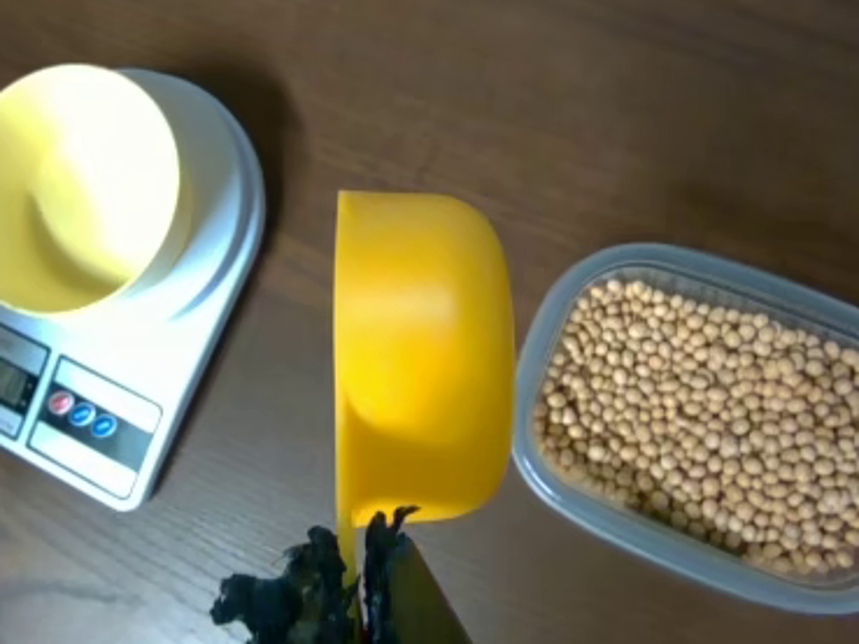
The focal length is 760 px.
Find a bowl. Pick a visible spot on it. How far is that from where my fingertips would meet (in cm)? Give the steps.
Where the fingertips would meet: at (331, 605), depth ≈ 9.5 cm
Bowl: at (690, 273), depth ≈ 30.6 cm
Ahead = object depth - fingertip depth = 30.6 - 9.5 = 21.1 cm
Right of the fingertips ≈ 14.6 cm
Down from the fingertips ≈ -5.7 cm
Distance = sqrt(ahead^2 + right^2 + down^2) = sqrt(21.1^2 + 14.6^2 + (-5.7)^2) = 26.3 cm
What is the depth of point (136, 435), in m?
0.393
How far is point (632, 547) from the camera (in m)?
0.293
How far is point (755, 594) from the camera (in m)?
0.283
